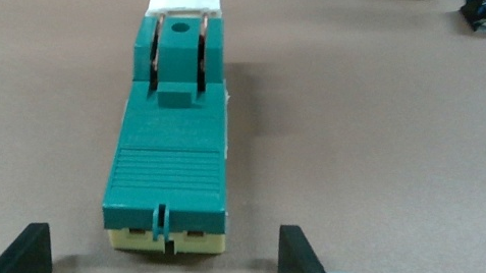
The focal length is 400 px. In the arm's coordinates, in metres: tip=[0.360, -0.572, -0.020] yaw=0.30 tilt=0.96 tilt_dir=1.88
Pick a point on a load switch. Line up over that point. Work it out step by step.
Load switch: at (170, 148)
Spot straight below the gripper: (163, 249)
Offset right in the image ≈ 0.005 m
Offset up in the image ≈ 0.019 m
Image right, in the arm's axes = (cos(yaw), sin(yaw)) = (cos(0.30), sin(0.30)) = (0.955, 0.296)
Image up, in the arm's axes = (-sin(yaw), cos(yaw)) = (-0.296, 0.955)
Move = offset right × image right + offset up × image up = 0.005 × (0.955, 0.296) + 0.019 × (-0.296, 0.955) = (-0.001, 0.020) m
Goal = tip + move = (0.360, -0.572) + (-0.001, 0.020) = (0.359, -0.552) m
Length of the move = √((-0.001)² + 0.020²) = 0.02002 m
Already lined up (within 0.02 m)? 0.02002 ≥ 0.02, so no
